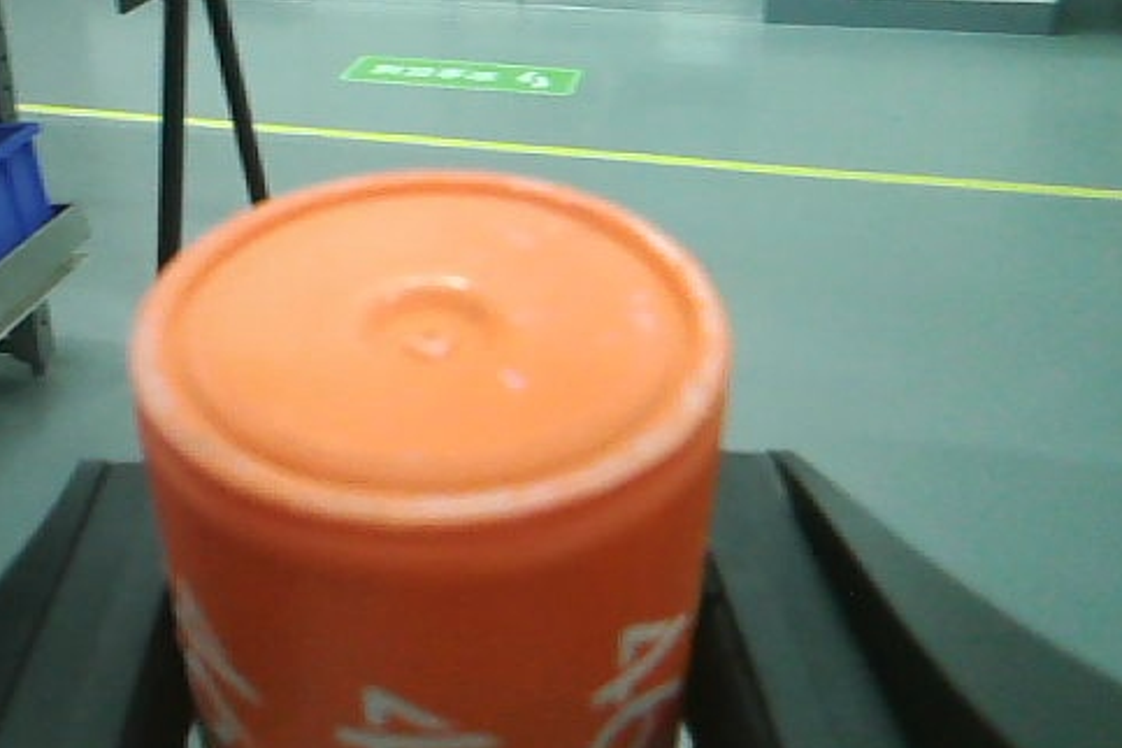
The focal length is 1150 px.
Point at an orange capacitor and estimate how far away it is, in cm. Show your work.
Pixel: (428, 468)
Edge pixels: (154, 493), (714, 493)
Apparent size = 714 − 154 = 560 px
True size ≈ 4.0 cm
Distance from the camera = focal length × true size ÷ apparent size = 1150 × 4.0 ÷ 560 = 8.2 cm
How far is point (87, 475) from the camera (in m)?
0.10
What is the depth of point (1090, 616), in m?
1.52
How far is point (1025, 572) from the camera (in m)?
1.60
